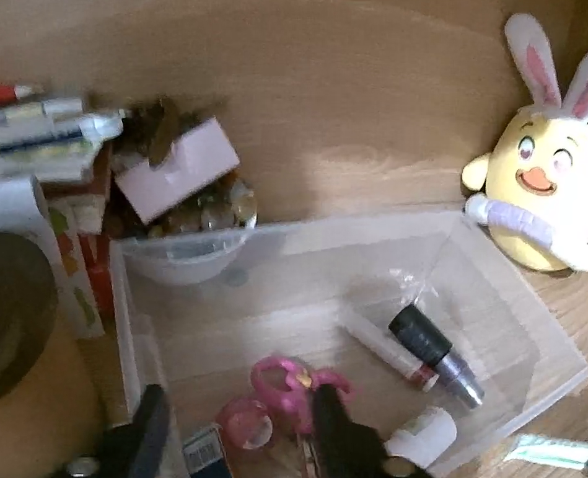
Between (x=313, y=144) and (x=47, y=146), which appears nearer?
(x=47, y=146)

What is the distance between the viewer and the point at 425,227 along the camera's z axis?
0.281 meters

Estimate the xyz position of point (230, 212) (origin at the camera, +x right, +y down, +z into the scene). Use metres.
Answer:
(-0.042, -0.018, 0.256)

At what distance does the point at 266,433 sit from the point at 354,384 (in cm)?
7.8

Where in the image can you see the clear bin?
[546, 345]

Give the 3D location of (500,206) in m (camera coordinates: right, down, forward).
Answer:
(0.212, -0.040, 0.349)

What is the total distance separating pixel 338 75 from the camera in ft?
1.001

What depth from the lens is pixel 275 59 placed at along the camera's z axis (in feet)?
0.904

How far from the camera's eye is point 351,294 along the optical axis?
29.5 centimetres

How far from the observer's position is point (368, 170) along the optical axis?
38.2 centimetres

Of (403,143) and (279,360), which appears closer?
(279,360)

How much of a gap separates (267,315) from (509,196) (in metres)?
0.286

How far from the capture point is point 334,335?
26.5cm

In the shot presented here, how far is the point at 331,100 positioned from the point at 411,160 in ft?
0.417

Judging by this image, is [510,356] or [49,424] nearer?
[49,424]

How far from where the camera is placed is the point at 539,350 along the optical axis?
0.218m

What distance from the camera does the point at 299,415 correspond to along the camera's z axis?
0.177 metres

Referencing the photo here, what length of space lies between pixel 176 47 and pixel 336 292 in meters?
0.216
